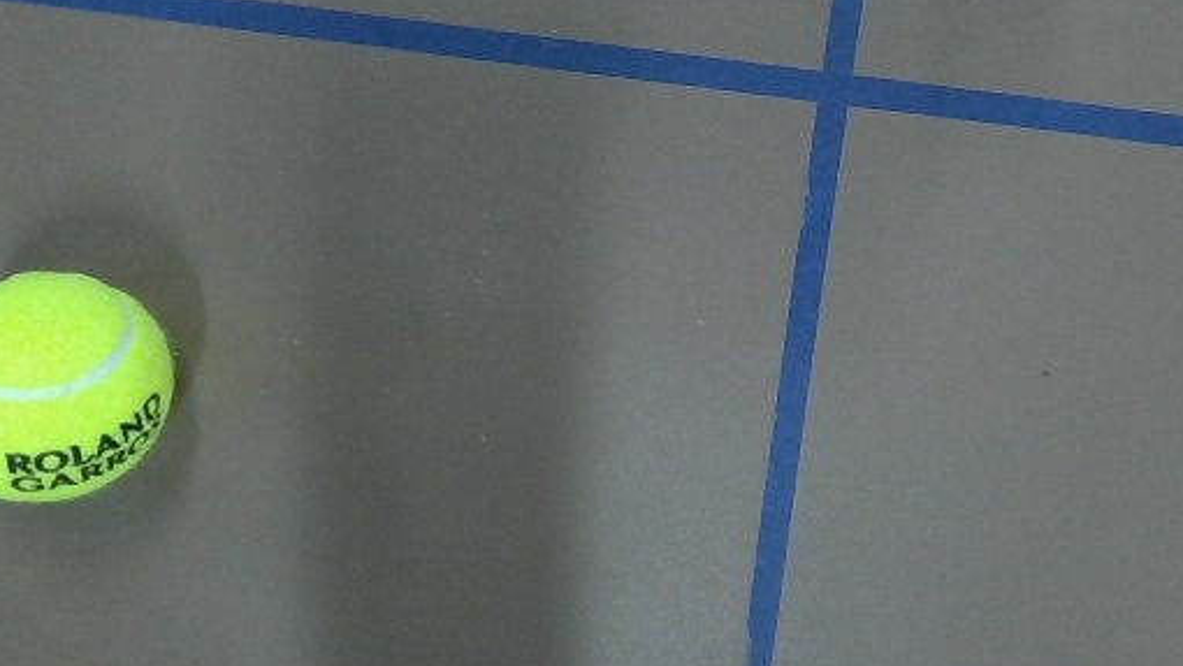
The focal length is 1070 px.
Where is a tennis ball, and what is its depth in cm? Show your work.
Pixel: (61, 381)
Edge pixels: (59, 274), (59, 500)
Size in the image = 500 - 274 = 226 px
Actual size ≈ 6.5 cm
Depth = focal length × actual size / size in the image = 1070 × 6.5 / 226 = 30.8 cm
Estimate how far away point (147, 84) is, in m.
0.352
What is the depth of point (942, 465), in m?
0.359
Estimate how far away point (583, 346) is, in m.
0.357
